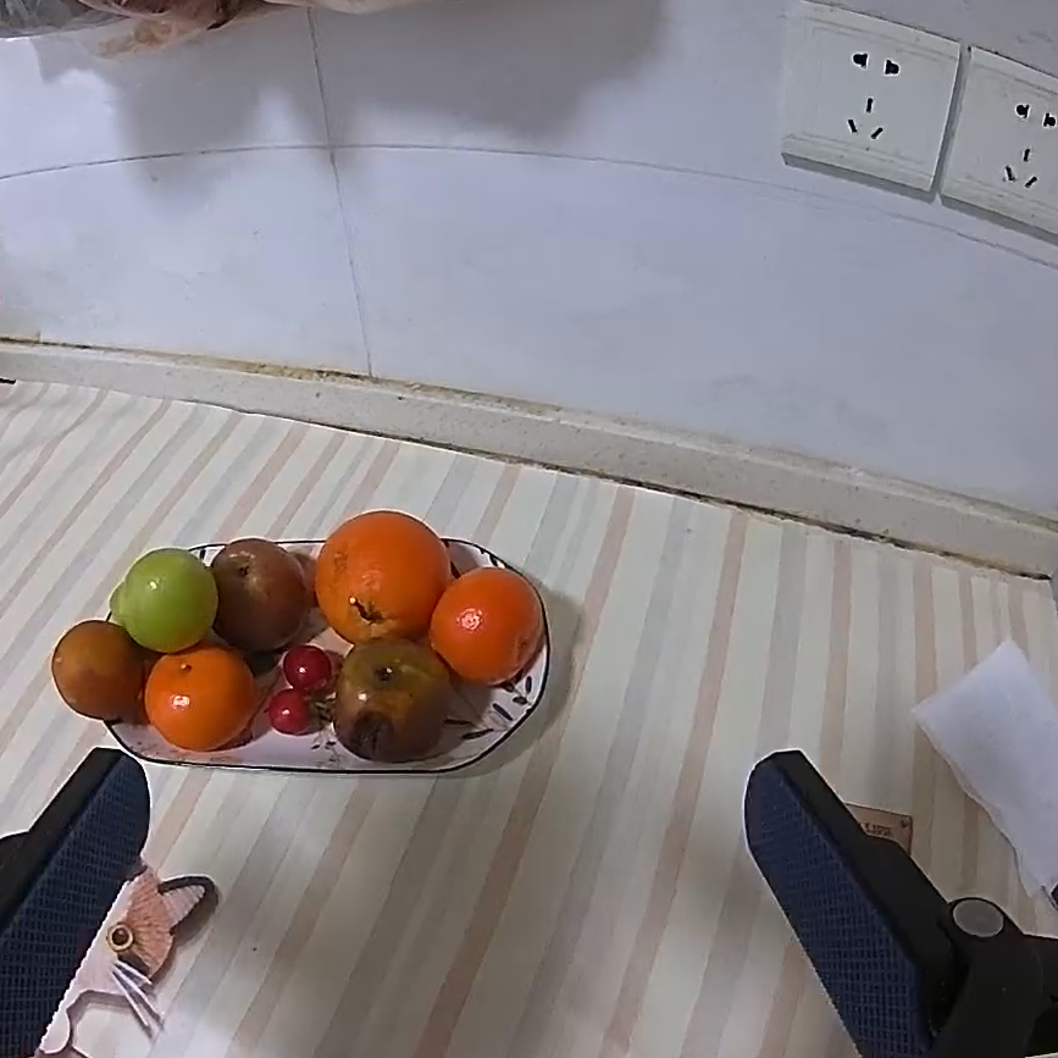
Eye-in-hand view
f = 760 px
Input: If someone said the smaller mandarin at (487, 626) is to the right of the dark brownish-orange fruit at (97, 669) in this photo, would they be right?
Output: Yes
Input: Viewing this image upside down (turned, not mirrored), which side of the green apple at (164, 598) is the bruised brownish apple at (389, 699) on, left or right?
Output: Left
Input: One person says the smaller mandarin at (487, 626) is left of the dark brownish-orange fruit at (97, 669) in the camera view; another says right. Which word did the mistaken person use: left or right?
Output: Left
